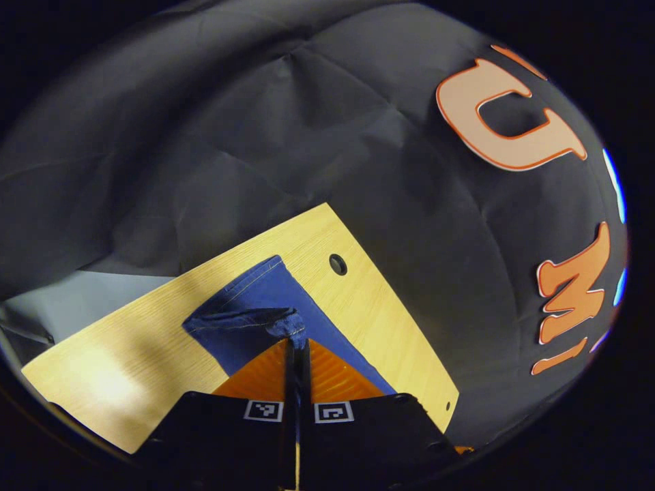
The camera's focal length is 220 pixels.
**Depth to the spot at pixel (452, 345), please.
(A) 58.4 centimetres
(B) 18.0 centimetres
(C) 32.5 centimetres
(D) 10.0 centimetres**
A

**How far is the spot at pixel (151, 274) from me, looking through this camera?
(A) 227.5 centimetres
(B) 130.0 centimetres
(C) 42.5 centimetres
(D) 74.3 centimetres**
D

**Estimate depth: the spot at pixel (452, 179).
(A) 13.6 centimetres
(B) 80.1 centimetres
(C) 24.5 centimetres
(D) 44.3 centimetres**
D

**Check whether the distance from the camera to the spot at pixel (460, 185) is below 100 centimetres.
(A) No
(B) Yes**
B

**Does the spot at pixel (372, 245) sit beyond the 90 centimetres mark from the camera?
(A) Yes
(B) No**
B

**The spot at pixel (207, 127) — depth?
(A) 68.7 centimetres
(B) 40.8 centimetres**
B

